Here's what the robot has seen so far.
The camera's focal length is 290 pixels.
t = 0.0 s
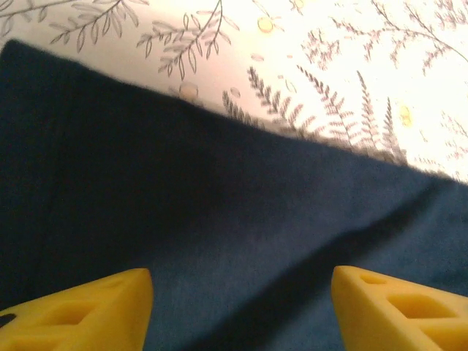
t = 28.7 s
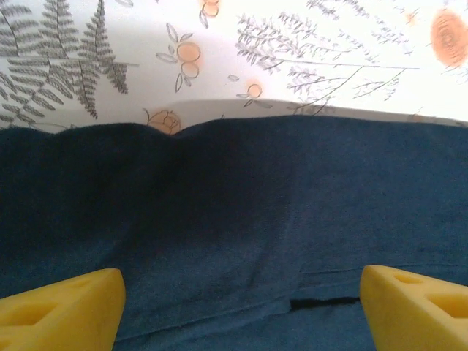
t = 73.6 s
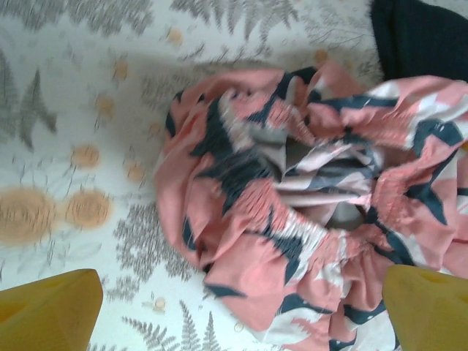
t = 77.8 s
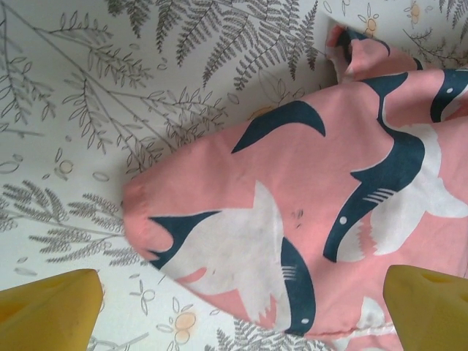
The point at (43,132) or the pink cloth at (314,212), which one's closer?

point at (43,132)

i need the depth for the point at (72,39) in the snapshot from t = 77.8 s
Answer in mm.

138

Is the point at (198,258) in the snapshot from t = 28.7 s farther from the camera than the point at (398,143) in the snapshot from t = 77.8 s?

No.

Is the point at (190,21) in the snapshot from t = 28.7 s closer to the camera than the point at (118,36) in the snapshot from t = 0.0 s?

No.

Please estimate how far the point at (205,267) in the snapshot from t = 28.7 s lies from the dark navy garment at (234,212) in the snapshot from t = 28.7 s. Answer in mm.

29

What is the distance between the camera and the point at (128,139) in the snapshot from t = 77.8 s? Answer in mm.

153

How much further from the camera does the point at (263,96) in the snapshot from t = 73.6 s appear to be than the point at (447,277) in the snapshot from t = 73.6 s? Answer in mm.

142

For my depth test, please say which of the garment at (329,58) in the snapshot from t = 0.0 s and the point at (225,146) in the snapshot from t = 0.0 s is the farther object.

garment at (329,58) in the snapshot from t = 0.0 s

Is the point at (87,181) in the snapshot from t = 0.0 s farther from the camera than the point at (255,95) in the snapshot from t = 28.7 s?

No.

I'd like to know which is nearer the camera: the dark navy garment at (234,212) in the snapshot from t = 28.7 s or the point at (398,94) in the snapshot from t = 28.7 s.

dark navy garment at (234,212) in the snapshot from t = 28.7 s

